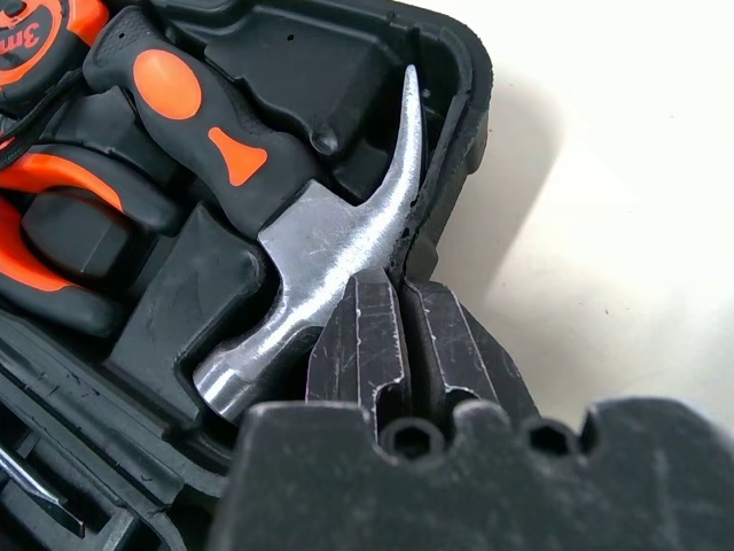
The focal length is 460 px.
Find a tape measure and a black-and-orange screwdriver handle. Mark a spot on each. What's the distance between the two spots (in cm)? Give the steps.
Tape measure: at (47, 35), depth: about 16.6 cm
Black-and-orange screwdriver handle: at (197, 117), depth: about 14.0 cm
Offset across the image: about 7.7 cm
Depth offset = 16.6 - 14.0 = 2.6 cm
Straight-line distance = sqrt(offset across the image^2 + depth offset^2) = sqrt(7.7^2 + 2.6^2) = 8.1 cm
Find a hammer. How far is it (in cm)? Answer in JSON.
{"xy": [319, 240], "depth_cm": 11.2}
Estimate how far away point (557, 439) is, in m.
0.06
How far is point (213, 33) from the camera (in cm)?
15.5
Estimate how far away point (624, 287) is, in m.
0.13
